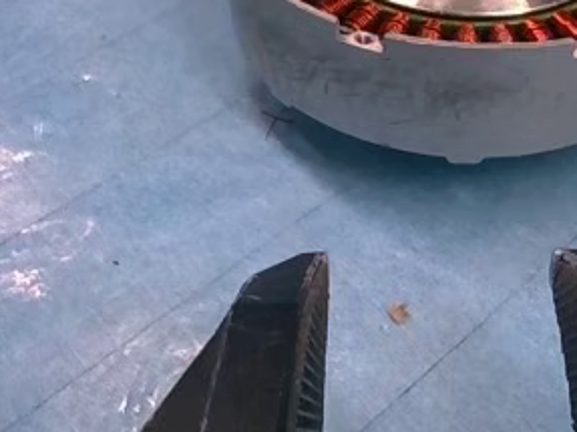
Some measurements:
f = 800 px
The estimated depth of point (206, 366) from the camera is 7.6 centimetres.
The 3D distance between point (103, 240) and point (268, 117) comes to 4.0 centimetres.
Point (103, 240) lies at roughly 14.5 centimetres from the camera.
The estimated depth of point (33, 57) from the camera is 17.8 centimetres.
